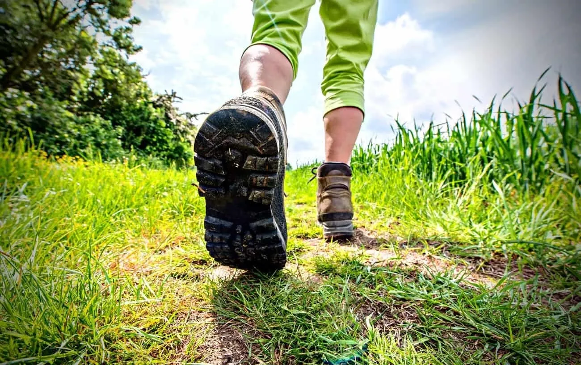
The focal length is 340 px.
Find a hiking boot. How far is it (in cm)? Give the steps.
Pixel: (244, 181)
Edges: (244, 94), (246, 268)
Apparent size = sqrt((246 - 244)^2 + (268 - 94)^2) = 174 px
Physical size ≈ 23.8 cm
Depth = focal length * physical size / apparent size = 340 * 23.8 / 174 = 46.5 cm
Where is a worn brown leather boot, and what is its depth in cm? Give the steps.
Pixel: (334, 200)
Edges: (332, 162), (337, 239)
Apparent size = sqrt((337 - 332)^2 + (239 - 162)^2) = 77 px
Physical size ≈ 17.0 cm
Depth = focal length * physical size / apparent size = 340 * 17.0 / 77 = 75.1 cm
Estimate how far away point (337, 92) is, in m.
0.765
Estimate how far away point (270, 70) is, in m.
0.554
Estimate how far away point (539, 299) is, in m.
0.495
